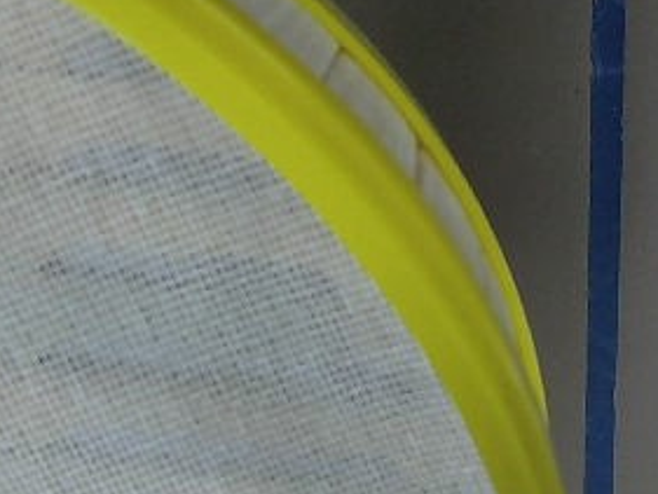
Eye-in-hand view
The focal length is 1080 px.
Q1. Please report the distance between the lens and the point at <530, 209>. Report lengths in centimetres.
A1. roughly 33.9 centimetres

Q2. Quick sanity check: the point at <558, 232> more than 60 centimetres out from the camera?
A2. no

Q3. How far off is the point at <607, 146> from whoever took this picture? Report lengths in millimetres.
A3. roughly 329 millimetres

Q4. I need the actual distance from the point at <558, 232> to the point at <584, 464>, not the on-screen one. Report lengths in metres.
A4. roughly 0.084 metres

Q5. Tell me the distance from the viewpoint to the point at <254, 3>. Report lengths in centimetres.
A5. roughly 12.2 centimetres

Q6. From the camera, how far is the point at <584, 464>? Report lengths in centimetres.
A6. roughly 36.6 centimetres

